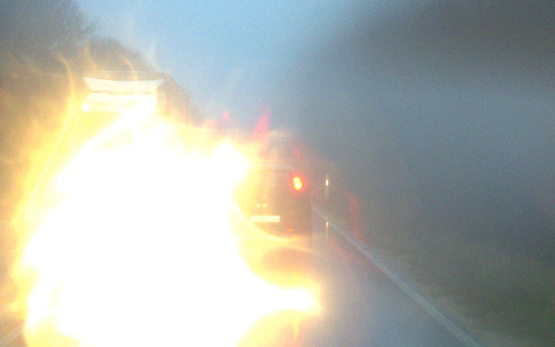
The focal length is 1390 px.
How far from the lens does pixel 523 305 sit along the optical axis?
13705mm

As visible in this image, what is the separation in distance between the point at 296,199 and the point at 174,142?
804 inches

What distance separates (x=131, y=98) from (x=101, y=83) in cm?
198

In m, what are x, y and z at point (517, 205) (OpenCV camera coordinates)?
(6.83, 0.90, 39.62)

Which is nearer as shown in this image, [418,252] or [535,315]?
[535,315]

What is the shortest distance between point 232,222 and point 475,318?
10240mm

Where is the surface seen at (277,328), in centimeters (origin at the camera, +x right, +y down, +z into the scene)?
(0, 258, 2326)

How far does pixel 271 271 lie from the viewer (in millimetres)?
23177

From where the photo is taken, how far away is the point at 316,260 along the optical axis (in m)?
23.2

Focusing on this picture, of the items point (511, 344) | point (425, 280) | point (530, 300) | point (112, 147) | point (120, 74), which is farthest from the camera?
point (120, 74)

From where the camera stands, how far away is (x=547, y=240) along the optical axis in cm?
2541

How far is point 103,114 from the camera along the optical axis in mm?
41085

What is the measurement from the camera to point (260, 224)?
76.1 ft

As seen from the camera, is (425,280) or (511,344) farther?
(425,280)

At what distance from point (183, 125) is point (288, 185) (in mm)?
20500

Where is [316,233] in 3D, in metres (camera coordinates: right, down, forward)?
(0.65, 1.00, 23.17)

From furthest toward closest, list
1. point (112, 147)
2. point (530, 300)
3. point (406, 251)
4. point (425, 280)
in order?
point (112, 147)
point (406, 251)
point (425, 280)
point (530, 300)

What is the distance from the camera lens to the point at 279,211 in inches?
914

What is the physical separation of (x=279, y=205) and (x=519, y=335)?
1109cm

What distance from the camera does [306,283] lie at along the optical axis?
23.1m

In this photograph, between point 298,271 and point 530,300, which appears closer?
point 530,300

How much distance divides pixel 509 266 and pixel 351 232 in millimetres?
4991

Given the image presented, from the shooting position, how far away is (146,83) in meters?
43.0
